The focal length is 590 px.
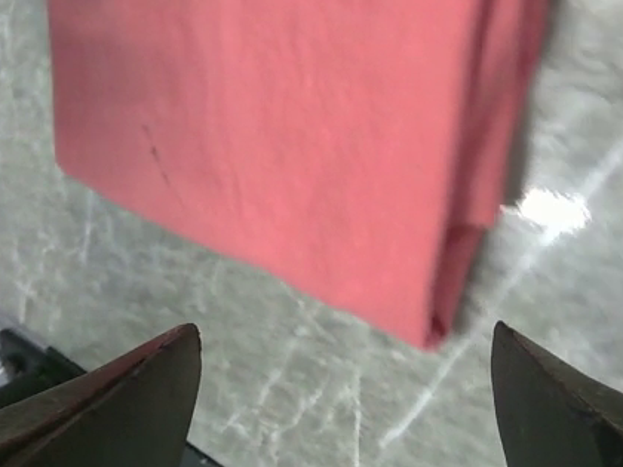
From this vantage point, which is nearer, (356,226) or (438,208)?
(438,208)

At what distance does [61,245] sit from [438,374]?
13.91 inches

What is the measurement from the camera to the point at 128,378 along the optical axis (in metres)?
0.107

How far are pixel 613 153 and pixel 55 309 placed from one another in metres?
0.498

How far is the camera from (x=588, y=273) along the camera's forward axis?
227mm

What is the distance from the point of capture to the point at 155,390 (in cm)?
11.9

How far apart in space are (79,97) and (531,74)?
258 mm

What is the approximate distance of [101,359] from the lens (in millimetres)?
522

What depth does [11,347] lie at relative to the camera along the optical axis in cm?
62.2

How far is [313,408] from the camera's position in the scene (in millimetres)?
359

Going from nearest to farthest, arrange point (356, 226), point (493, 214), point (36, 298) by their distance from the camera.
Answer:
point (493, 214)
point (356, 226)
point (36, 298)

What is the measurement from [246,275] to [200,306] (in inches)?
2.35

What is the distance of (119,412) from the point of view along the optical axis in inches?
4.04

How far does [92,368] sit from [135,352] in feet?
1.492

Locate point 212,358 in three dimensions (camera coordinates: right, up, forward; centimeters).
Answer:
(-6.9, -8.8, 41.2)

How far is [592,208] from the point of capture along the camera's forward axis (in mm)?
219

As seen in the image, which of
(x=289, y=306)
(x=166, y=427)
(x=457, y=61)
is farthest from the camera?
(x=289, y=306)

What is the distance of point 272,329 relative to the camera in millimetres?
362

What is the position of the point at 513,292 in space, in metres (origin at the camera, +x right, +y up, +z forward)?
(0.090, -0.026, 0.250)

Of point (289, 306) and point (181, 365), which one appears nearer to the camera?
point (181, 365)

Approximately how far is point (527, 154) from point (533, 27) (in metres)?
0.049

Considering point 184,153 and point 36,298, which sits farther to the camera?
point 36,298

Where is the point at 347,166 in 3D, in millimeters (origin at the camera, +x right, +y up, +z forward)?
(16, 29, 257)
